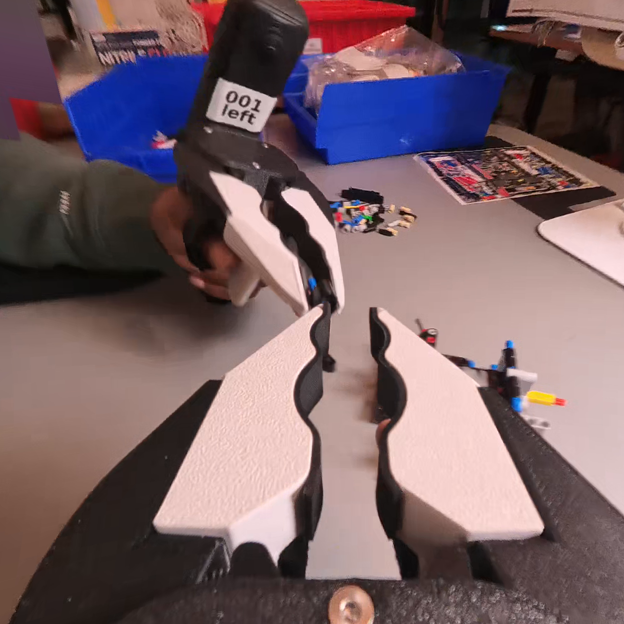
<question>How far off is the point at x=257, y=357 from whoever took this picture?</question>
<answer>Roughly 4.2 in.</answer>
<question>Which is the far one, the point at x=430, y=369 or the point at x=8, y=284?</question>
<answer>The point at x=8, y=284.</answer>
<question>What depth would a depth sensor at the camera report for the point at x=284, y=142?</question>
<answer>Roughly 26.0 in.</answer>
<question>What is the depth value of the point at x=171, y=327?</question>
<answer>Roughly 12.9 in.</answer>
